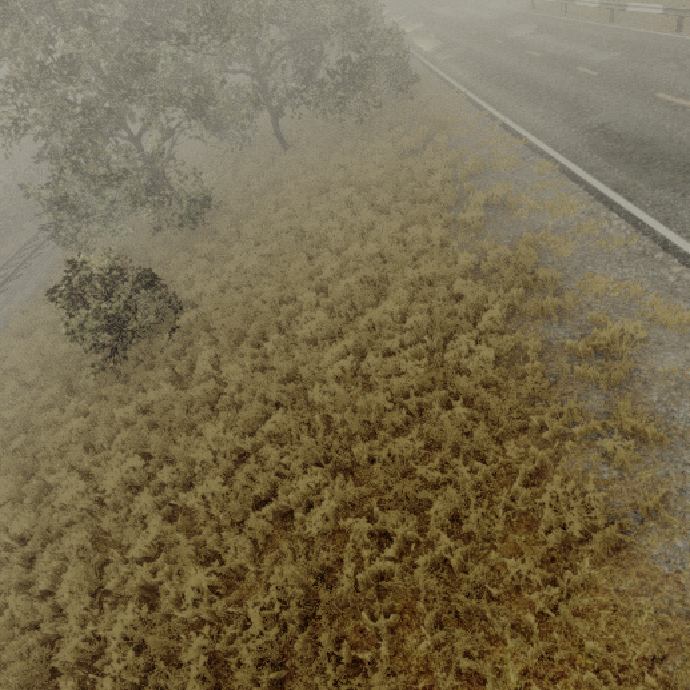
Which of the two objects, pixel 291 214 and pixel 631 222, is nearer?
pixel 631 222

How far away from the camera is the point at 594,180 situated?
34.1ft

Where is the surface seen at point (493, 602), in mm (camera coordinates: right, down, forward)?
(1681, 2908, 4737)

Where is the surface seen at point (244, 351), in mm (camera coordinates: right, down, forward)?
(-2407, 163, 10545)

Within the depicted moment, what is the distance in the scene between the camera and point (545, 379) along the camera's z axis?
6733 millimetres

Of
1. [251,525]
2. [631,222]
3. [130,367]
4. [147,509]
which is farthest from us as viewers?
[130,367]

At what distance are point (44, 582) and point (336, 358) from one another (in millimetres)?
6414

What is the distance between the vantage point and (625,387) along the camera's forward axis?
20.9 ft

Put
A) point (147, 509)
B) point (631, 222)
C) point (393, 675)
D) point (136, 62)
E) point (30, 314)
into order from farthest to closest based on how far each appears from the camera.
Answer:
point (30, 314), point (136, 62), point (631, 222), point (147, 509), point (393, 675)

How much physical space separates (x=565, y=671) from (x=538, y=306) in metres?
5.57

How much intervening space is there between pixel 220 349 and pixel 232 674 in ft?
22.9

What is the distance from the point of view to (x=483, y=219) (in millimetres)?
10616

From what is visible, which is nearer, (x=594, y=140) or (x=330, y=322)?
(x=330, y=322)

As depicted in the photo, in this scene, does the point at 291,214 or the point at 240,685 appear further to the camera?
the point at 291,214

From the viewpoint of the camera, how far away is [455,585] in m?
5.49

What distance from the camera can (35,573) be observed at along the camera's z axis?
26.3ft

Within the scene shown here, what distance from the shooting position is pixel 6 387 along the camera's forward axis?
1332cm

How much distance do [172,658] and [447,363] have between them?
6281mm

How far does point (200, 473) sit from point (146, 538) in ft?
4.37

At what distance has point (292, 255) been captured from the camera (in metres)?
13.1

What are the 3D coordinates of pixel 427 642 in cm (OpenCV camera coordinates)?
(98, 348, 495)

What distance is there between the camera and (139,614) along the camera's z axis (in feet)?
20.8

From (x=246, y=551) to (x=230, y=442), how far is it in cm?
257
